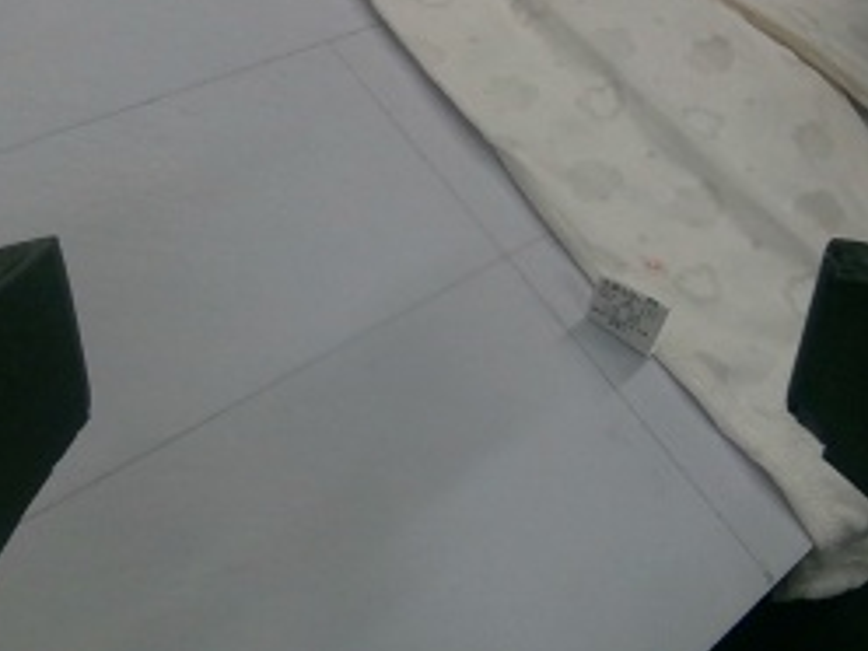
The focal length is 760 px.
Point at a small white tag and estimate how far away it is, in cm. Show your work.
Location: (628, 313)
Edges: (591, 298), (657, 331)
Apparent size = √((657 − 591)² + (331 − 298)²) = 74 px
Actual size ≈ 1.9 cm
Distance from the camera = focal length × actual size ÷ apparent size = 760 × 1.9 ÷ 74 = 19.5 cm
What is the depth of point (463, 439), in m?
0.186
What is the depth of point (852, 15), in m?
0.297
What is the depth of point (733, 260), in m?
0.227
